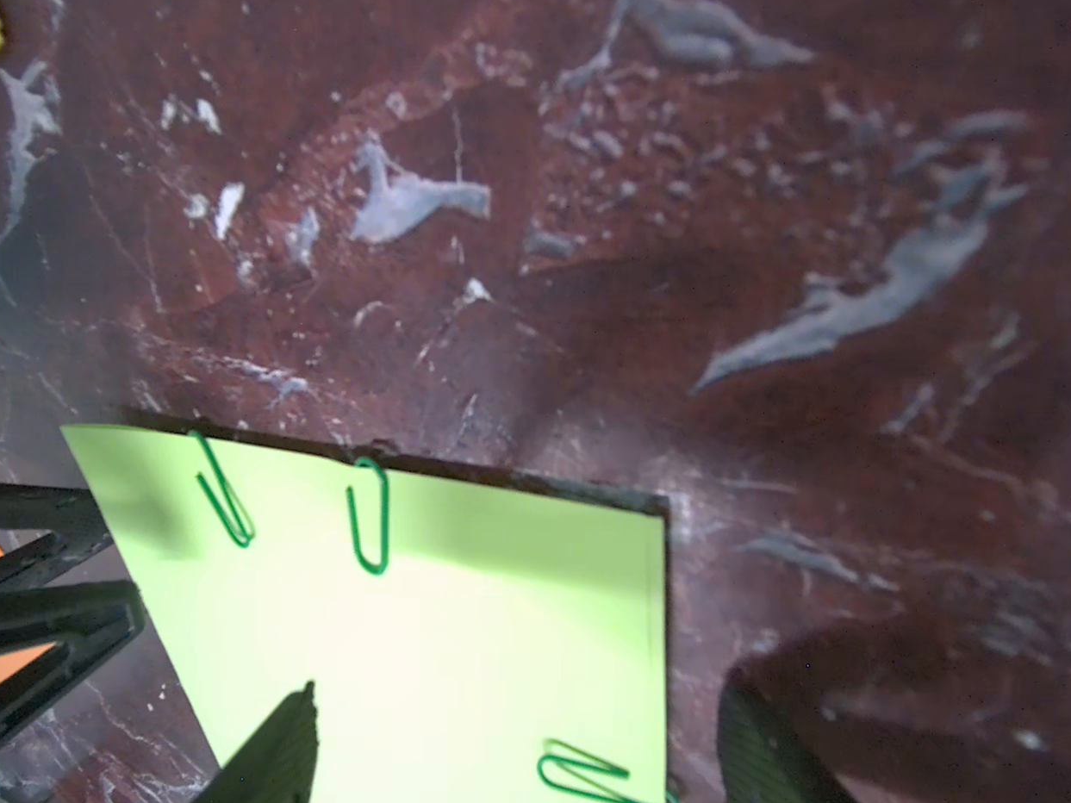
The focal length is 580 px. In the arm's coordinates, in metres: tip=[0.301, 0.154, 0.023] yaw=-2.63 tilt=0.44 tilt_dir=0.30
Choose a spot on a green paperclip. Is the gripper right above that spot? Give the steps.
Green paperclip: at (595, 762)
Where the gripper would land: (553, 653)
Error right in the picture ≈ 0.009 m
Error up in the picture ≈ -0.023 m
Picture right, in the arm's axes = (cos(yaw), sin(yaw)) = (cos(-2.63), sin(-2.63)) = (-0.872, -0.490)
Picture up, in the arm's axes = (-sin(yaw), cos(yaw)) = (0.490, -0.872)
Move = error right × picture right + error up × picture up = 0.009 × (-0.872, -0.490) + (-0.023) × (0.490, -0.872) = (-0.019, 0.016) m
Goal = tip + move = (0.301, 0.154) + (-0.019, 0.016) = (0.282, 0.170) m
Distance to move = √((-0.019)² + 0.016²) = 0.025 m
Lined up (within 0.02 m)? 0.025 ≥ 0.02, so no
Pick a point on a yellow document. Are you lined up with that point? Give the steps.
Yellow document: at (475, 654)
Where the gripper would land: (553, 653)
Error right in the picture ≈ -0.017 m
Error up in the picture ≈ -0.008 m
Picture right, in the arm's axes = (cos(yaw), sin(yaw)) = (cos(-2.63), sin(-2.63)) = (-0.872, -0.490)
Picture up, in the arm's axes = (-sin(yaw), cos(yaw)) = (0.490, -0.872)
Move = error right × picture right + error up × picture up = -0.017 × (-0.872, -0.490) + (-0.008) × (0.490, -0.872) = (0.011, 0.015) m
Goal = tip + move = (0.301, 0.154) + (0.011, 0.015) = (0.312, 0.169) m
Distance to move = √(0.011² + 0.015²) = 0.019 m
Lined up (within 0.02 m)? 0.019 < 0.02, so yes
